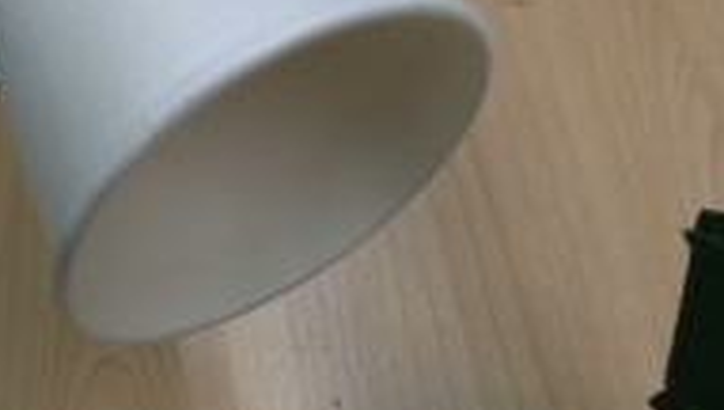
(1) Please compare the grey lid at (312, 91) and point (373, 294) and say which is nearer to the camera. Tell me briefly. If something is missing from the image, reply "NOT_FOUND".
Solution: NOT_FOUND
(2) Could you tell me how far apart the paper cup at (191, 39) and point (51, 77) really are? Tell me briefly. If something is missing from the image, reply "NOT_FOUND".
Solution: Straight line: 28 mm.
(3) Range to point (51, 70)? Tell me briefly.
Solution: 116 mm or so.
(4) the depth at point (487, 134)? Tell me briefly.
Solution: 309 mm, roughly.
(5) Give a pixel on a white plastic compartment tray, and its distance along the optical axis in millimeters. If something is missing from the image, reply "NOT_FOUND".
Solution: NOT_FOUND
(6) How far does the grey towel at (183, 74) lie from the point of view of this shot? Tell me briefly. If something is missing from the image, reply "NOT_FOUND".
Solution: NOT_FOUND
